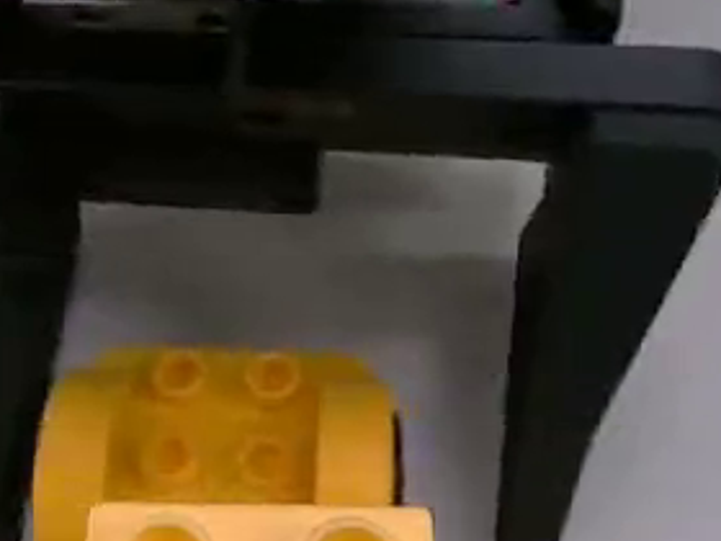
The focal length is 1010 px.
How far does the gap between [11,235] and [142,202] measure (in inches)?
1.45

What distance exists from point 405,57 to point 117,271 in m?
0.096

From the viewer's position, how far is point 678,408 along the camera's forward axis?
19.7 cm

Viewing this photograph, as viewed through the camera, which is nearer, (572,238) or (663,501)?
(572,238)

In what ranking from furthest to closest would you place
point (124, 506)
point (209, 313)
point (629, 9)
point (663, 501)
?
point (629, 9), point (209, 313), point (663, 501), point (124, 506)

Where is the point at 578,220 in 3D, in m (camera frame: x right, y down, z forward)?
(0.029, -0.007, 0.142)

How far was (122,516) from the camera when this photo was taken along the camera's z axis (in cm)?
9.2

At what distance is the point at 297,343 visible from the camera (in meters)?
0.204

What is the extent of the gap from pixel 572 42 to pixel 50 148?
90 mm

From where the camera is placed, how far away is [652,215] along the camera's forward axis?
0.463 feet

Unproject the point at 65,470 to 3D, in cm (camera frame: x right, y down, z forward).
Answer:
(-4.5, 3.1, 14.9)

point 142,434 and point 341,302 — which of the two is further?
point 341,302

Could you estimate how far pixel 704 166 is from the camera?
0.457ft

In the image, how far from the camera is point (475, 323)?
20.8 cm

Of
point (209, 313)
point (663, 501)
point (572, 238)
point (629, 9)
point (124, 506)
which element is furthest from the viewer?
point (629, 9)

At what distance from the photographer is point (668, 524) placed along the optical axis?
18.2cm

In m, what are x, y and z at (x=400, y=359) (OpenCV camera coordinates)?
(0.008, 0.018, 0.202)

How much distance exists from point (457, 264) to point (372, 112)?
0.072 metres

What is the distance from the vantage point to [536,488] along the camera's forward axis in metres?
0.150

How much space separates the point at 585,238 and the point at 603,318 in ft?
0.038

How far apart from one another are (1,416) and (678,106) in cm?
11.5

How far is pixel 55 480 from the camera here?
0.149m

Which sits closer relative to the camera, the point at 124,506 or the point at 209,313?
the point at 124,506
